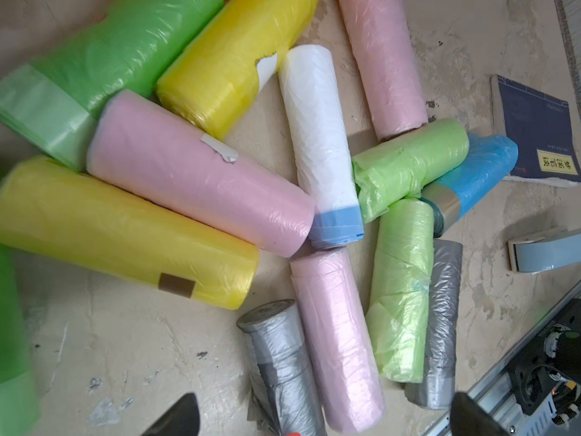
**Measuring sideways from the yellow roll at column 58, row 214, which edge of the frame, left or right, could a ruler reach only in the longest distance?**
right

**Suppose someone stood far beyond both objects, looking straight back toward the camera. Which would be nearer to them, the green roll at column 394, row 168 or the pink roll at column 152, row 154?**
the green roll

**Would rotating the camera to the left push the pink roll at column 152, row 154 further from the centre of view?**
no

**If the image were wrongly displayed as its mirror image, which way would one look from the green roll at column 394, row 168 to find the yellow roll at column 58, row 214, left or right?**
right

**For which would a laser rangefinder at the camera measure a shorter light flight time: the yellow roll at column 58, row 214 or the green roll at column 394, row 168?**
the yellow roll

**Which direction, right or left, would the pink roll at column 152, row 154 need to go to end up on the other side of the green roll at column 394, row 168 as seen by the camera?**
right

